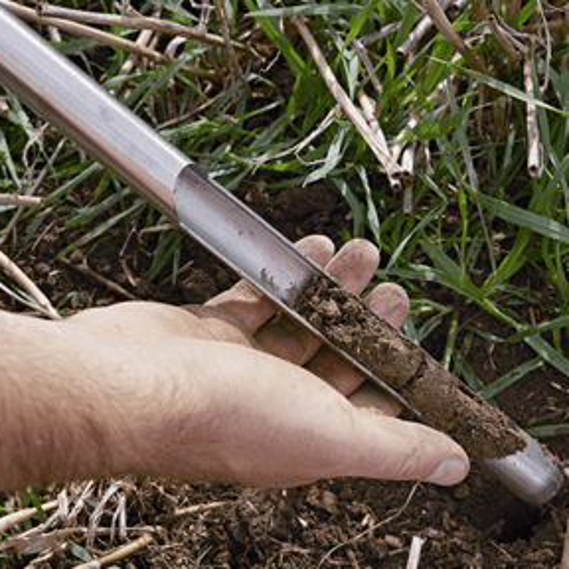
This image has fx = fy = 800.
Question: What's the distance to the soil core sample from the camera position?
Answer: 282mm

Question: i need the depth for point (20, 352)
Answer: 221mm

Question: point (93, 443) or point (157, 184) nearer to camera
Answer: point (93, 443)

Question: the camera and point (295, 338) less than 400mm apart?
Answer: yes

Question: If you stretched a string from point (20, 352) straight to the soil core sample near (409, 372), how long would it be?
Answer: 133mm

